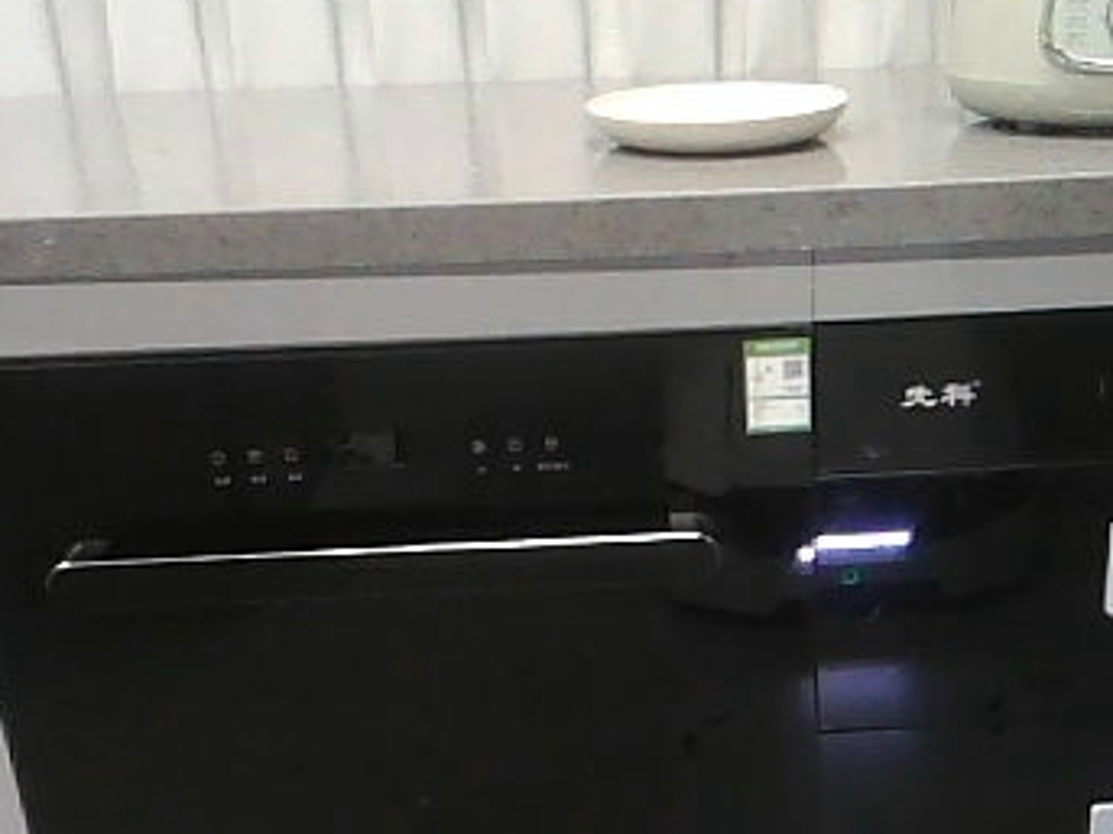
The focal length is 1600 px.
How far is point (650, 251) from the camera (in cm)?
102.7
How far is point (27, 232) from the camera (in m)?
1.04
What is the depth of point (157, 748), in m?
1.20
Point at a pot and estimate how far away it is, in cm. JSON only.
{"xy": [1108, 27], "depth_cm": 108.3}
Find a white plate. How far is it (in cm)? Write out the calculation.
Position in the image: (660, 128)
Opposite edges: (588, 116), (838, 116)
Apparent size = 838 - 588 = 250 px
True size ≈ 17.8 cm
Distance from the camera = focal length × true size / apparent size = 1600 × 17.8 / 250 = 113.9 cm
